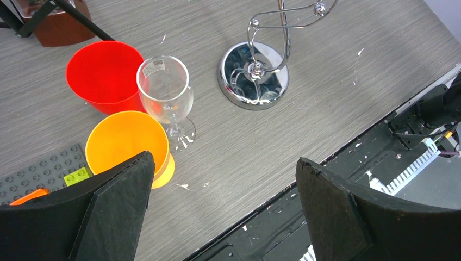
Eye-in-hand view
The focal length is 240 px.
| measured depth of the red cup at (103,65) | 300 millimeters |
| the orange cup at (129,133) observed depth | 287 millimeters |
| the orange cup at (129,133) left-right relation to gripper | Left |
